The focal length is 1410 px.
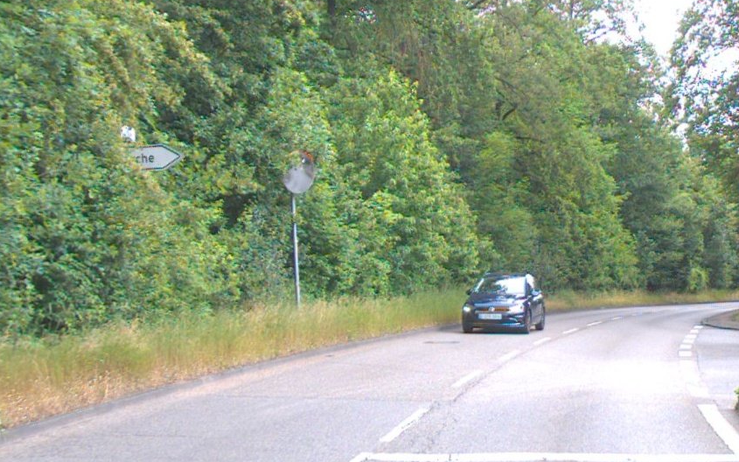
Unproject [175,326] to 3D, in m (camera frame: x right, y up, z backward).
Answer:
(-2.66, -1.27, -19.93)

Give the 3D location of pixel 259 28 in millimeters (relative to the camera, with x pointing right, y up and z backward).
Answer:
(-2038, 3631, -27217)

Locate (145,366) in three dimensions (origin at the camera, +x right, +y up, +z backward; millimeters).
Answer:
(-2686, -1568, -17503)

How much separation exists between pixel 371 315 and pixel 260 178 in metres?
4.38

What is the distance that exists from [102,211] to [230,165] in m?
8.96

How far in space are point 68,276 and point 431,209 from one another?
21.0 m

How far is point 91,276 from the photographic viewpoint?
18219 mm

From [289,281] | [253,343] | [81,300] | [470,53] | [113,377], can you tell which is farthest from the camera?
[470,53]

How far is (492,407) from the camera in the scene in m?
17.1

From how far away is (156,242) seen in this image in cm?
1891

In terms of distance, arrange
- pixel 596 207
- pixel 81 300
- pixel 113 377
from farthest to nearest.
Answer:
pixel 596 207 > pixel 81 300 > pixel 113 377

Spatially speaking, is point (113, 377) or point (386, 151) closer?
point (113, 377)

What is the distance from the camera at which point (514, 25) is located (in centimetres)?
5755

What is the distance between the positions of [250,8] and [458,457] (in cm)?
1536

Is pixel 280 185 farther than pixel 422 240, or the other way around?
pixel 422 240

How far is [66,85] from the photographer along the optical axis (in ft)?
61.2

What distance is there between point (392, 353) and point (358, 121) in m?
12.0

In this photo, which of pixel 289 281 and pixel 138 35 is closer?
pixel 138 35

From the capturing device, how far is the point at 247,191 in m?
26.7

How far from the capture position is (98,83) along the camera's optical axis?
19.4 metres

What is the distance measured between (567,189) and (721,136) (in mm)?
13015

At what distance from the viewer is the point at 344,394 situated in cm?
1873

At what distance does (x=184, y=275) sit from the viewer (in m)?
19.9
